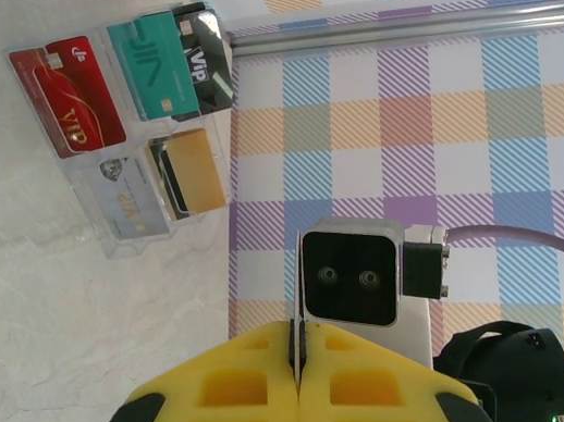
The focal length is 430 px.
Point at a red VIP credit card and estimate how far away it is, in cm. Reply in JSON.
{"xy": [60, 75], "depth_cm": 31.8}
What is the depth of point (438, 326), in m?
0.683
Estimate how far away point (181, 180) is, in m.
0.404
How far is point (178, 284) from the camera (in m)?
0.533
